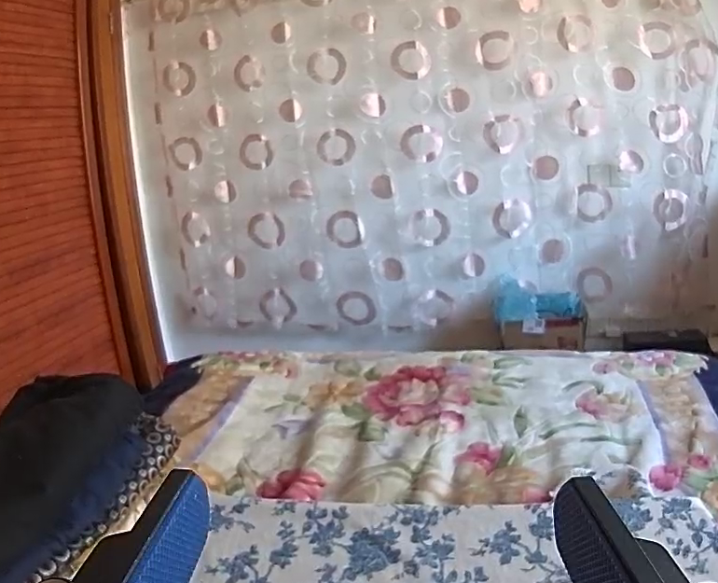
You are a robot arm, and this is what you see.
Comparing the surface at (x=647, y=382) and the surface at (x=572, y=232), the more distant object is the surface at (x=572, y=232).
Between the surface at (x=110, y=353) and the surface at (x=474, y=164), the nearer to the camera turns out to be the surface at (x=110, y=353).
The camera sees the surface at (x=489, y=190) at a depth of 2.08 metres.
